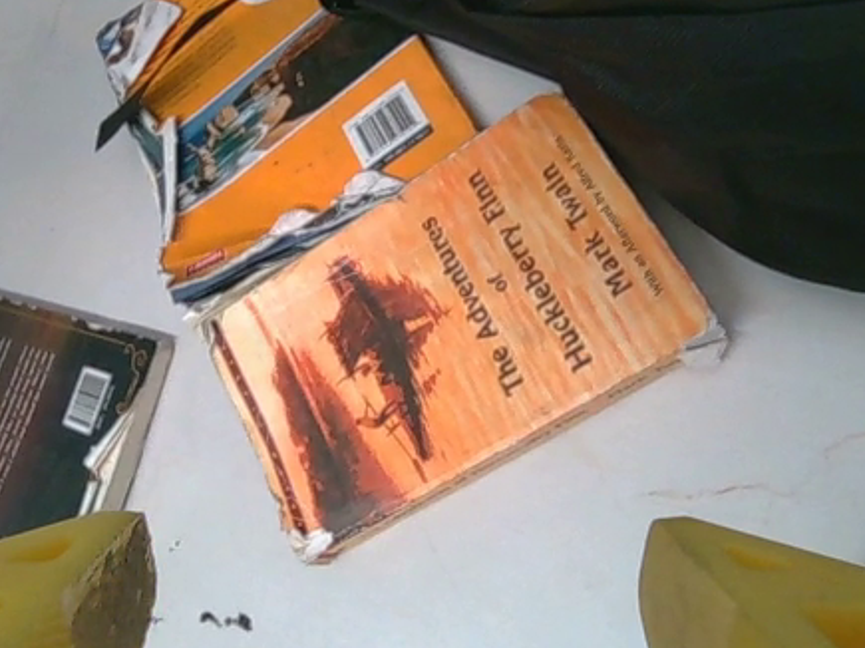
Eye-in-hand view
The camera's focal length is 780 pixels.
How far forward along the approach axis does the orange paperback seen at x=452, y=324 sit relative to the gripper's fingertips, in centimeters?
Approximately 17.8 centimeters.
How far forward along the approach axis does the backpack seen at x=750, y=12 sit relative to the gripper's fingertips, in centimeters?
Approximately 10.7 centimeters.
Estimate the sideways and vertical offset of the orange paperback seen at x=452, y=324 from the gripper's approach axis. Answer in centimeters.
Right: 2.1 centimeters and down: 7.3 centimeters.
